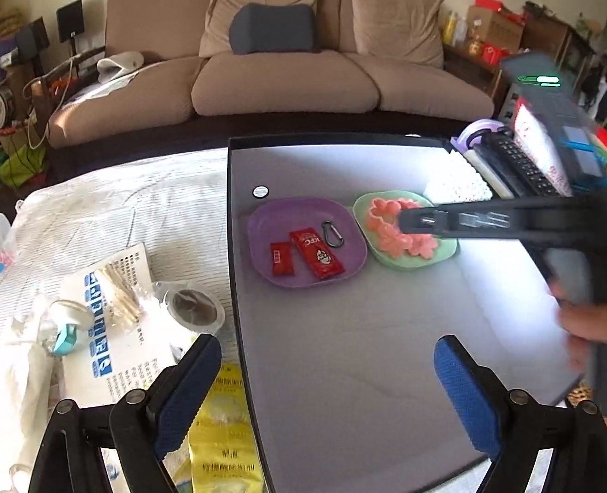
If I drew a straight line from the surface at [217, 194] to the grey board located at [352, 330], how long would it be?
[A] 264 mm
[B] 519 mm
Answer: [A] 264 mm
What's farther from the viewpoint: the surface at [107, 355] or the surface at [446, 317]?
[A] the surface at [446, 317]
[B] the surface at [107, 355]
Answer: [A] the surface at [446, 317]
At what distance from the camera does the grey board located at [352, 330] appear?
[A] 278 mm
[B] 512 mm
Answer: [A] 278 mm
In this picture, how far from the camera is the surface at [242, 237]?
[A] 124 mm
[B] 204 mm
[C] 555 mm
[D] 337 mm
Answer: [D] 337 mm
Checking: how far is the surface at [217, 194] from my camera right now?
[A] 629 mm
[B] 395 mm
Answer: [B] 395 mm
